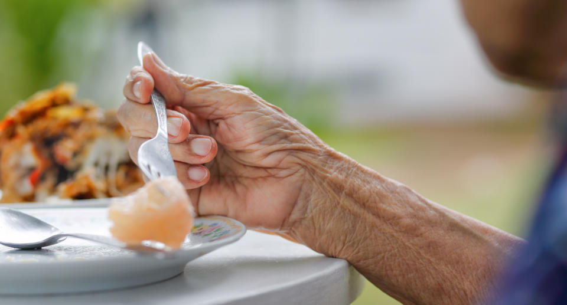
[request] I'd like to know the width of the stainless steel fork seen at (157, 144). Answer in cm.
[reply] 1.8 cm.
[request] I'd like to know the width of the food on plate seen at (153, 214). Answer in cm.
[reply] 4.4 cm.
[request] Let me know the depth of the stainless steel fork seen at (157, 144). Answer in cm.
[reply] 51.4 cm.
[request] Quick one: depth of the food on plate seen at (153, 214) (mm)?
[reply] 434 mm.
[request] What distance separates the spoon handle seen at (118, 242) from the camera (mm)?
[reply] 426 mm.
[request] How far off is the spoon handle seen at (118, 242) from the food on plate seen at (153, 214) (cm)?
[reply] 2.4 cm.
